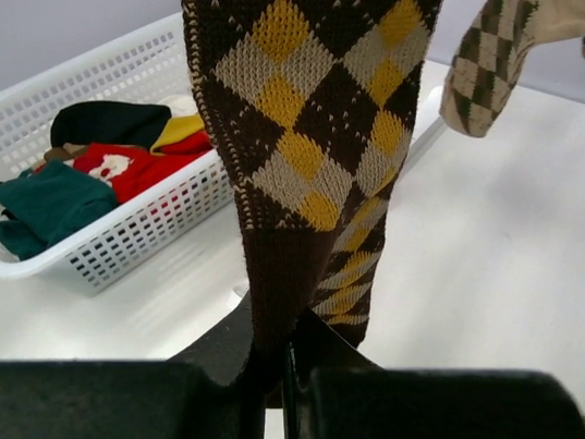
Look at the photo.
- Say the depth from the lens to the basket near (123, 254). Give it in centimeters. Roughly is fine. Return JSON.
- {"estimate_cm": 38}
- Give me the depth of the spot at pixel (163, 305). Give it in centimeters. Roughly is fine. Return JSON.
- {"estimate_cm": 39}
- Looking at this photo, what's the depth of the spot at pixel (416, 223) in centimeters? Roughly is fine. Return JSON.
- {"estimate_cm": 42}
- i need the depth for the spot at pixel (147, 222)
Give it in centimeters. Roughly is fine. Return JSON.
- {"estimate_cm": 36}
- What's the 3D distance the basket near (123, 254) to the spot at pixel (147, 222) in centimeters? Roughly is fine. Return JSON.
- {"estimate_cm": 4}
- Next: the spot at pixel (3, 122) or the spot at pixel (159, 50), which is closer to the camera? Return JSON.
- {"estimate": "spot at pixel (3, 122)"}
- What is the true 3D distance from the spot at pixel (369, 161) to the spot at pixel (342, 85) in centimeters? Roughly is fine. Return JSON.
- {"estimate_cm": 2}
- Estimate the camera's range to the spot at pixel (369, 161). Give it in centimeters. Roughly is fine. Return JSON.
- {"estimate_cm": 10}
